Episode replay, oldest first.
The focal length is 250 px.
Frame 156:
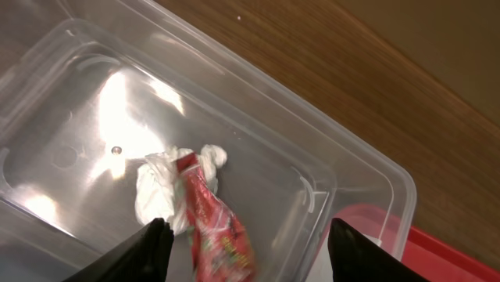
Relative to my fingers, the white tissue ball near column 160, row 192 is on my left.
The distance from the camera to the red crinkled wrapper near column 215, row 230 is 195 mm.
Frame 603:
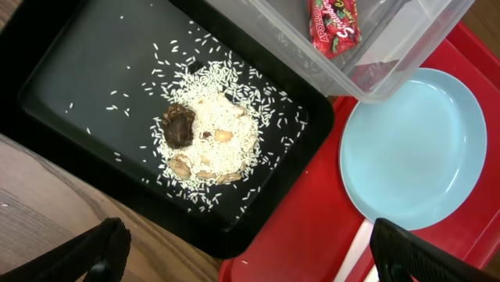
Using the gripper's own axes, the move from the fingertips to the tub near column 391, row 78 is 105 mm right, 32 mm up and 118 mm forward.
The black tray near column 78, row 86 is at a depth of 241 mm.
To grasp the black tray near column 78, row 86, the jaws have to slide left.
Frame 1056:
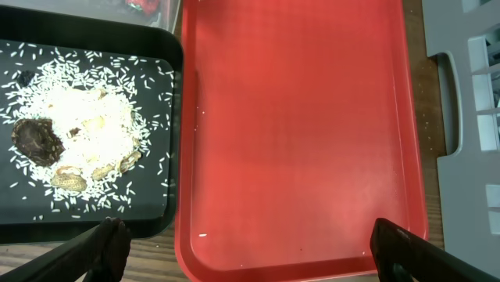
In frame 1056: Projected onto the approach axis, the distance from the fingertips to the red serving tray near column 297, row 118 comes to 212 mm.
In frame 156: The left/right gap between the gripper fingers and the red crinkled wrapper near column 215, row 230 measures 27 mm left.
